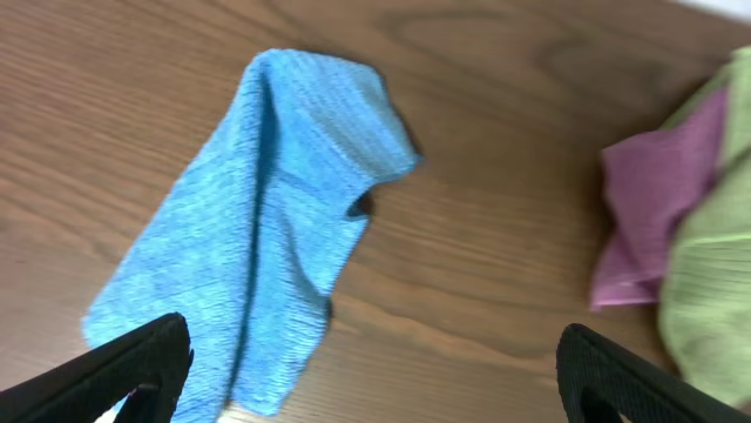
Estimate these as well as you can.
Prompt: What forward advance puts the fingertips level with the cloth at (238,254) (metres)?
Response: 0.16

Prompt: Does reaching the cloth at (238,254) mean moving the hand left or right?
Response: left

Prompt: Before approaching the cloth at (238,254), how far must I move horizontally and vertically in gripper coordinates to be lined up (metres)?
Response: left by 0.09, down by 0.07

